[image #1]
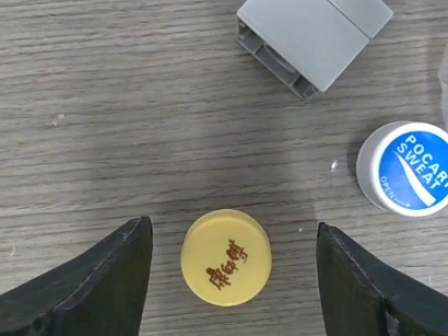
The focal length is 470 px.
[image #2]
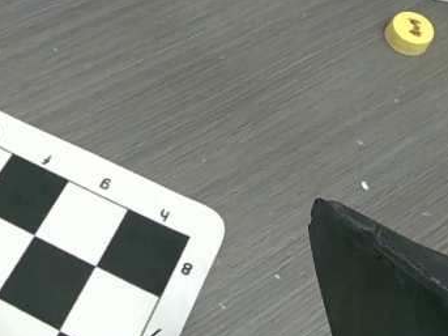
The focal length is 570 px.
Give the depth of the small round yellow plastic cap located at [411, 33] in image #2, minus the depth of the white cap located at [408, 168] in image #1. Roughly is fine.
0.24 m
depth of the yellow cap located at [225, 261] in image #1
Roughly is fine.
Approx. 0.15 m
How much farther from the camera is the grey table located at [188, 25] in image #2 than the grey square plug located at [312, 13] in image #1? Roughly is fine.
0.26 m
